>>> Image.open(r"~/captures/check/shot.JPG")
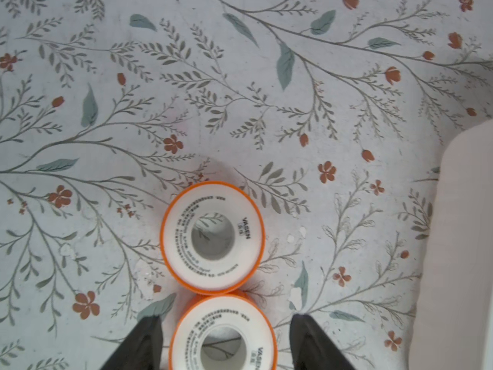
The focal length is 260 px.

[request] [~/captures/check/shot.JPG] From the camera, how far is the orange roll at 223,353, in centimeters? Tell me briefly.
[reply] It's roughly 18.6 centimetres from the lens.
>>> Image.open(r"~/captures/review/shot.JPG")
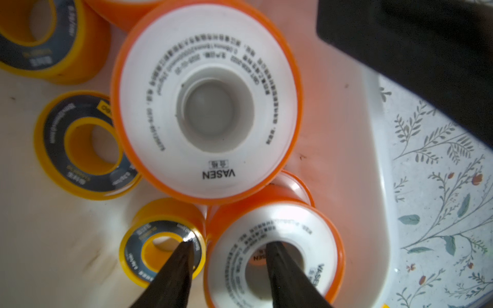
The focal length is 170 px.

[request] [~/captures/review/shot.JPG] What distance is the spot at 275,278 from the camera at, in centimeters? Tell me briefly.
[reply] Roughly 7.7 centimetres.
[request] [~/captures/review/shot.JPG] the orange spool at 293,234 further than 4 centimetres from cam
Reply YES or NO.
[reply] YES
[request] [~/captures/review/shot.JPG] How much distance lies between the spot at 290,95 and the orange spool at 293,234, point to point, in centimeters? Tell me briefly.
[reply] About 5.8 centimetres, straight-line.
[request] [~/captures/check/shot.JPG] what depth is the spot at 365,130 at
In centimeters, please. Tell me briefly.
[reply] The spot at 365,130 sits about 22.1 centimetres away.
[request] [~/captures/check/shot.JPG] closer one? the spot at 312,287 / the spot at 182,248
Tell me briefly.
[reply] Looks like the spot at 182,248.
